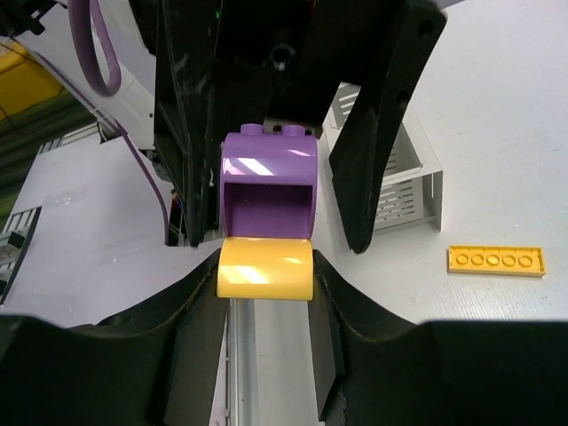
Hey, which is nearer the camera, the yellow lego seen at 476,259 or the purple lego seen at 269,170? purple lego
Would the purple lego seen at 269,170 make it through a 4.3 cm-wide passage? yes
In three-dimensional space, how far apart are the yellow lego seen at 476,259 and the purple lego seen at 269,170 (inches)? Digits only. 15
